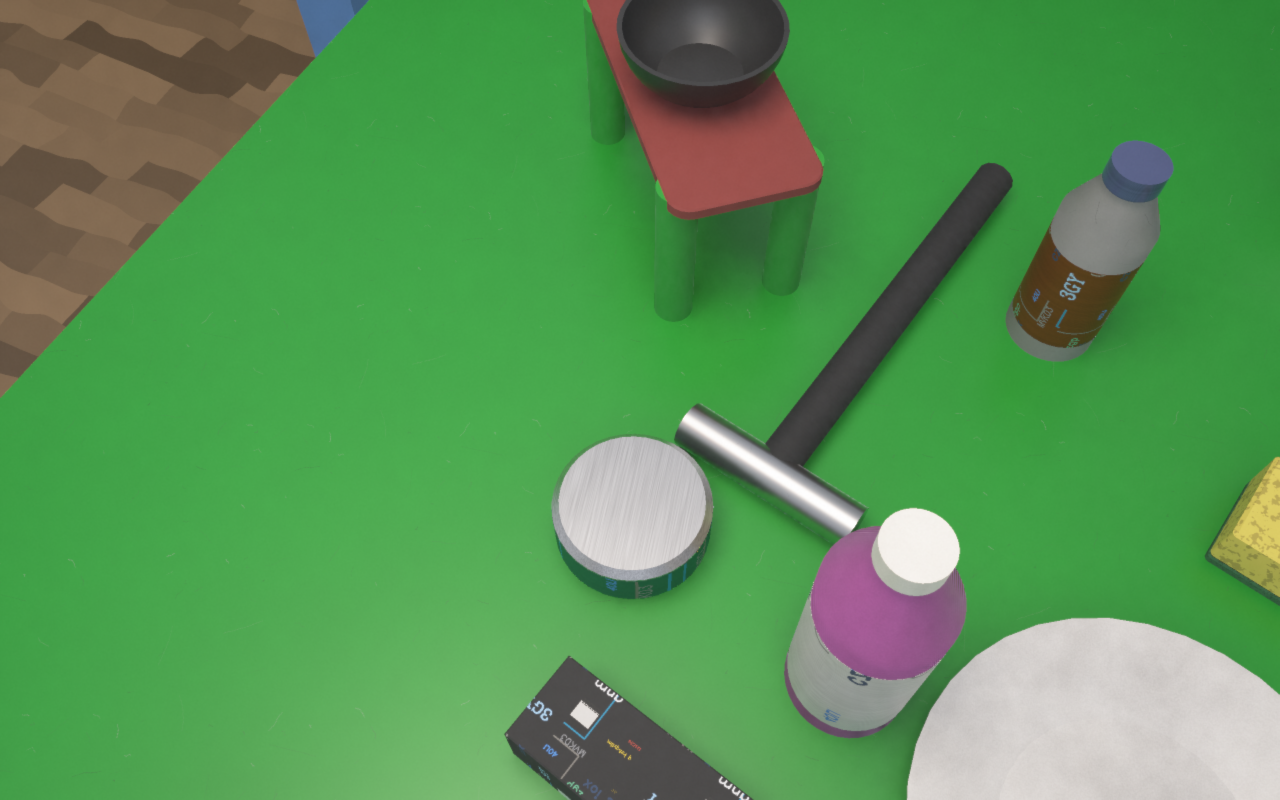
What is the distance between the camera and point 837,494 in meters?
0.559

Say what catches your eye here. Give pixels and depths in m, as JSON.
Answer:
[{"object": "bottle", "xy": [1090, 254], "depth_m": 0.551}, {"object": "bowl", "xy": [702, 47], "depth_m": 0.611}]

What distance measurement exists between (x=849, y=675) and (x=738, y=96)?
12.11 inches

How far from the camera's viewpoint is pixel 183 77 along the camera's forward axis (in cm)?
201.5

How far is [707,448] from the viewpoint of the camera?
22.75 inches

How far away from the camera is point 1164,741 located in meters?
0.512

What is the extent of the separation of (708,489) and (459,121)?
0.347 m

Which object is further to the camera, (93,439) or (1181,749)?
(93,439)

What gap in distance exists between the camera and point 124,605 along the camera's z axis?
55.5 cm

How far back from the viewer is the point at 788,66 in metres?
0.765

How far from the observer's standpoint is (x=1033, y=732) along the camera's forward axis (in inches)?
20.21

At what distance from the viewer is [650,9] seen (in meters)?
0.598

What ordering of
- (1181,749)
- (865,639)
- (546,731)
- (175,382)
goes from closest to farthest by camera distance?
1. (865,639)
2. (546,731)
3. (1181,749)
4. (175,382)

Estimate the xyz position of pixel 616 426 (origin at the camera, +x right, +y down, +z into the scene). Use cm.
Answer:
(-1.4, 1.5, 61.0)

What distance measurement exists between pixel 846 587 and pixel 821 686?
0.078m

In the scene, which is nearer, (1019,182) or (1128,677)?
(1128,677)

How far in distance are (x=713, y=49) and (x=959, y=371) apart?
0.240 metres

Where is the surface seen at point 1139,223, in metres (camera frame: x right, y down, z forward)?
(0.256, -0.091, 0.537)
